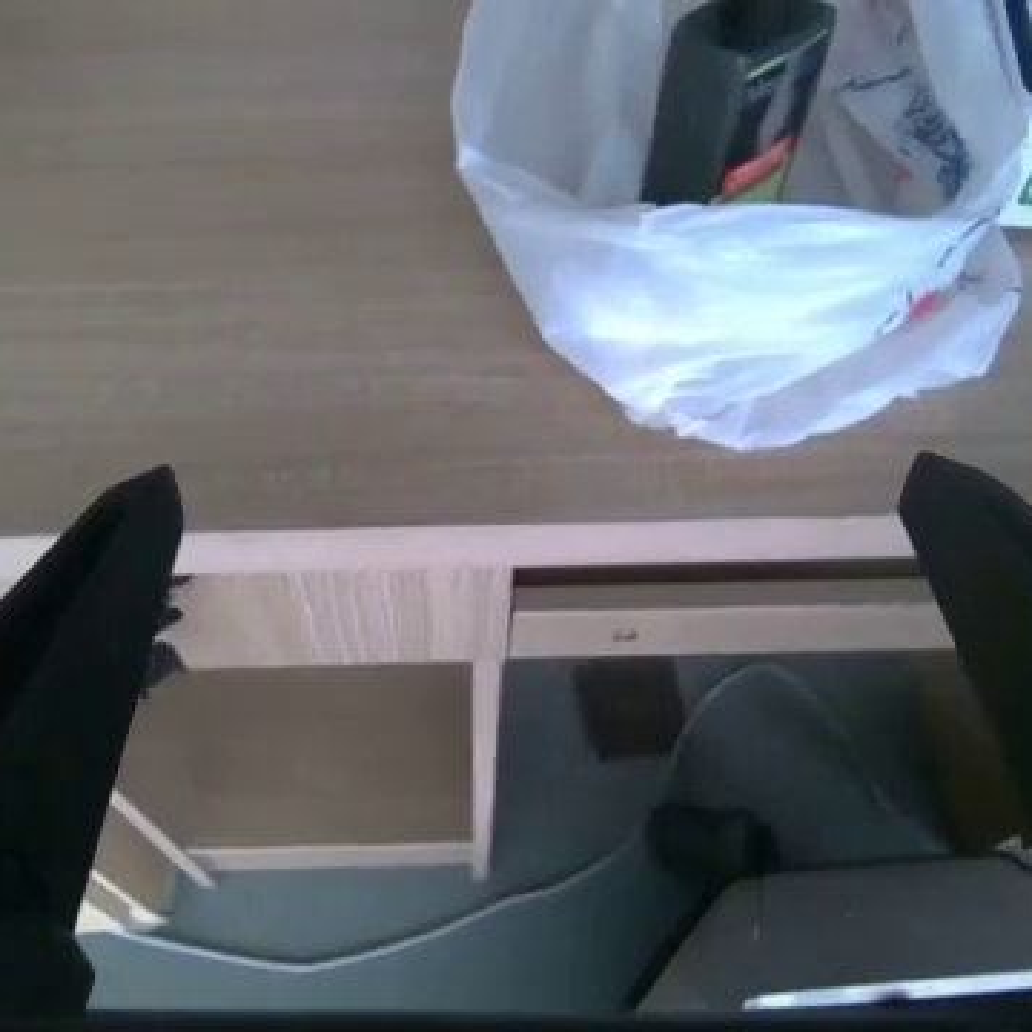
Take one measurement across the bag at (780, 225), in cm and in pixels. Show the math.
Real size ≈ 16.6 cm
Edges: (488, 225), (996, 225)
Apparent size = 996 − 488 = 508 px
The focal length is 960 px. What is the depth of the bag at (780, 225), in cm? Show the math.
Depth = focal length × real size / apparent size = 960 × 16.6 / 508 = 31.4 cm
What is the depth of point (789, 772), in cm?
92.4
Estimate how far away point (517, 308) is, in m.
0.376
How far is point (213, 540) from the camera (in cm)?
32.1
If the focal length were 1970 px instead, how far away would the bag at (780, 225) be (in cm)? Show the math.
Depth = focal length × real size / apparent size = 1970 × 16.6 / 508 = 64.4 cm
